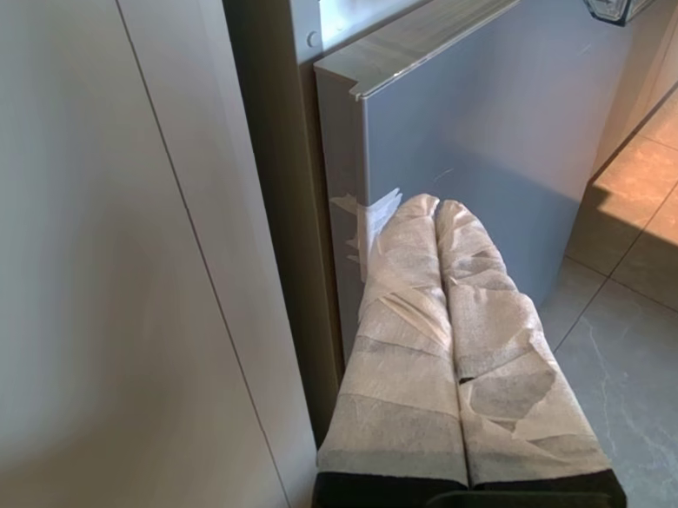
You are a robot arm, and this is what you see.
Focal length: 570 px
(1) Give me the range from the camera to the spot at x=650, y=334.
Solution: It's 1.160 metres away.
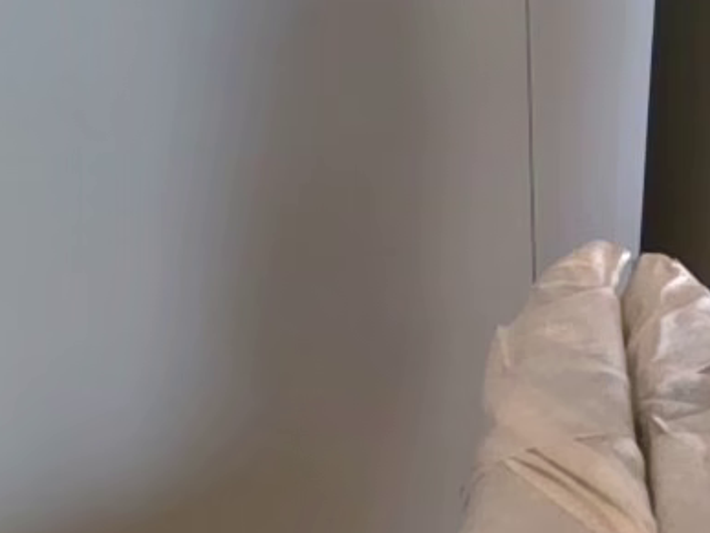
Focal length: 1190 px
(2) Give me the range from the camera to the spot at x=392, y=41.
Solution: It's 0.447 metres away.
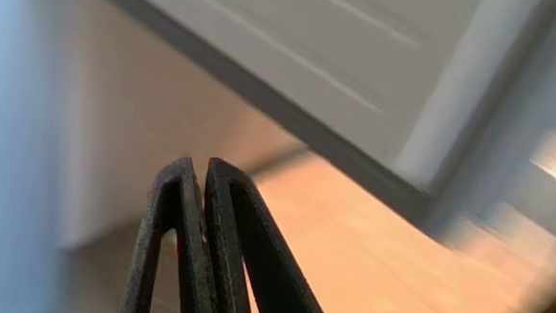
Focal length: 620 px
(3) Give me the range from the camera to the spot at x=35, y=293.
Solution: It's 1.103 metres away.
